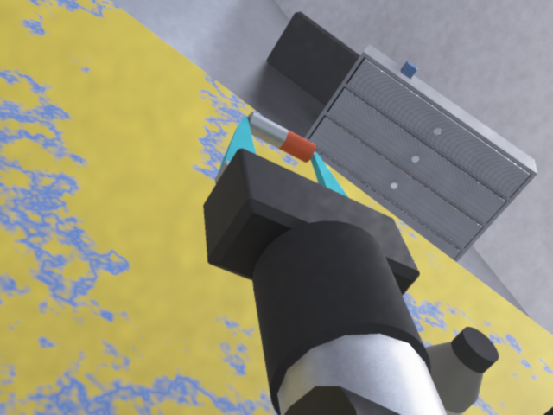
**Question:** Between the spot at pixel (530, 312) and the battery near (281, 137), which is further from where the shot was taken?
**Answer:** The spot at pixel (530, 312) sits farther back.

**Question:** Depth reading at the spot at pixel (495, 79)?
**Answer:** Estimated at 11.3 feet.

**Question:** Tell me the distance between the battery near (281, 137) and the spot at pixel (361, 252).
**Answer:** 0.6 feet

**Question:** Say whether the spot at pixel (327, 223) sits closer to the lens than the spot at pixel (139, 17) does. Answer yes or no.
**Answer:** yes

